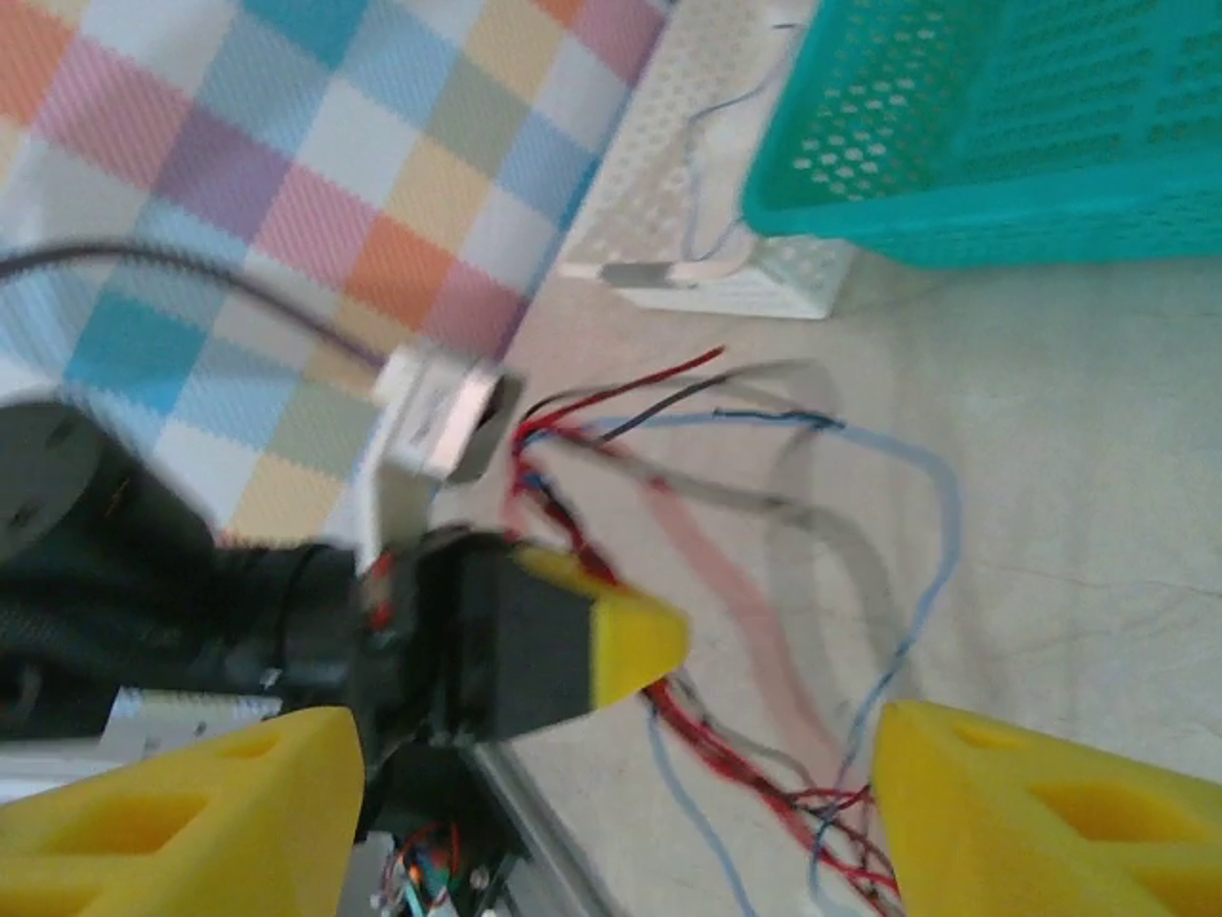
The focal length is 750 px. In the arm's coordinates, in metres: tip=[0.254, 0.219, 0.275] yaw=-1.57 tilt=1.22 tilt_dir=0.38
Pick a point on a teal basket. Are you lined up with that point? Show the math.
Teal basket: at (951, 132)
Going straight down, the gripper lands at: (1188, 884)
Offset right in the picture ≈ 0.032 m (measured parallel to the ground, though from here the point appears left of the landing spot)
Offset up in the picture ≈ 0.367 m
Picture right, in the arm's axes = (cos(yaw), sin(yaw)) = (cos(-1.57), sin(-1.57)) = (0.001, -1.000)
Picture up, in the arm's axes = (-sin(yaw), cos(yaw)) = (1.000, 0.001)
Move = offset right · picture right + offset up · picture up = 0.032 · (0.001, -1.000) + 0.367 · (1.000, 0.001) = (0.367, -0.032) m
Target = tip + move = (0.254, 0.219) + (0.367, -0.032) = (0.621, 0.187) m
Distance to move = √(0.367² + (-0.032)²) = 0.368 m
Lined up (within 0.02 m)? 0.368 ≥ 0.02, so no
